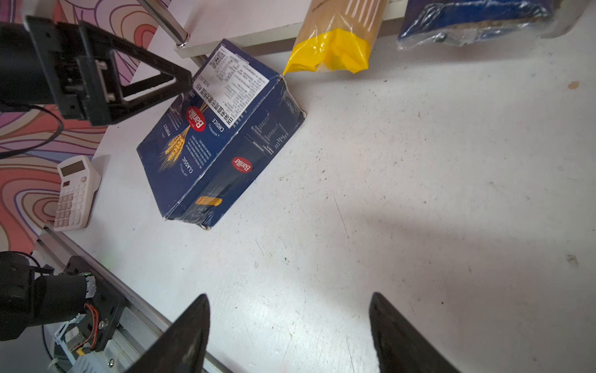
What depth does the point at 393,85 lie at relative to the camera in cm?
24.8

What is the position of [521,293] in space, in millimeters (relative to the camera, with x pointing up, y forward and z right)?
(-74, 155, 174)

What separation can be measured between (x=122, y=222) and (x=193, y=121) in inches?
10.13

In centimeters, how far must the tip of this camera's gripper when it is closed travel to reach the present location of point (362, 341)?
13.5

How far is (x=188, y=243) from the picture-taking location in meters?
0.301

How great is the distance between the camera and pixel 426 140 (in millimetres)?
214

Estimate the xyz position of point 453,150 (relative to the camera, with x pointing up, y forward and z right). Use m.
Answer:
(0.032, 0.202, 0.160)

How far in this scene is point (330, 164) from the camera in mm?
249

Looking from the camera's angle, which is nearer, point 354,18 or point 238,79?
point 354,18

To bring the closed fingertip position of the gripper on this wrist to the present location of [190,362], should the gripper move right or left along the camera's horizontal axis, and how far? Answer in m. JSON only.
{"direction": "left", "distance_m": 0.038}

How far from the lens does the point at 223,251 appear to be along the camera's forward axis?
27.1 centimetres

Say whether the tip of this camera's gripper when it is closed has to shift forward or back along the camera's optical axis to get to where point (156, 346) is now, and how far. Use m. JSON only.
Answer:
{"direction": "back", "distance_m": 0.030}

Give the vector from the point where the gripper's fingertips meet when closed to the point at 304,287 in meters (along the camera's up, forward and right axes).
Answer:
(-0.048, 0.123, 0.016)

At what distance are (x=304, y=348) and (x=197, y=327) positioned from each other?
16.0 centimetres

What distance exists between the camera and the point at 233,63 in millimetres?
266

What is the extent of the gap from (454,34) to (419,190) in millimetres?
119

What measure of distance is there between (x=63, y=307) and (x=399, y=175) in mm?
482

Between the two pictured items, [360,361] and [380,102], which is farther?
[380,102]

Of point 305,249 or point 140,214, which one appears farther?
point 140,214

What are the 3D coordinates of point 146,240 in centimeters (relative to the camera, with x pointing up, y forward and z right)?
(-8.2, 34.0, -23.1)

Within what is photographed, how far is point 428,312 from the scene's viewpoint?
17.3 centimetres

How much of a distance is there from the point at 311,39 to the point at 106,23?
679 millimetres

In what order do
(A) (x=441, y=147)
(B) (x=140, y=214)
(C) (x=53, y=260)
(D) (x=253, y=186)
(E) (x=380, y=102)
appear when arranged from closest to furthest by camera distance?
1. (A) (x=441, y=147)
2. (E) (x=380, y=102)
3. (D) (x=253, y=186)
4. (B) (x=140, y=214)
5. (C) (x=53, y=260)

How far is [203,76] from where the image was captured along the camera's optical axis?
0.943 ft

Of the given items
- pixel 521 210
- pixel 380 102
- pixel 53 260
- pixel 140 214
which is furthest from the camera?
pixel 53 260

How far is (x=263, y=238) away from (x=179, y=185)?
0.113 m

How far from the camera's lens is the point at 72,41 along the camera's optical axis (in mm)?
168
